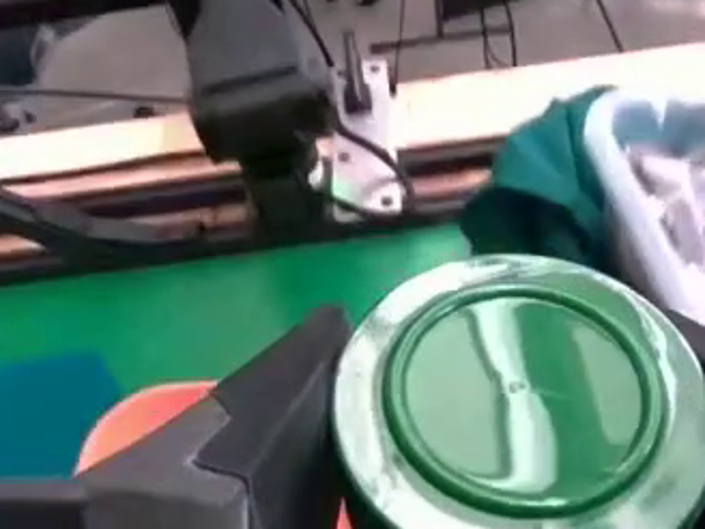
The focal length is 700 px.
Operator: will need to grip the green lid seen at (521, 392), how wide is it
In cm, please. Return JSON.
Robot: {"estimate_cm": 3.4}
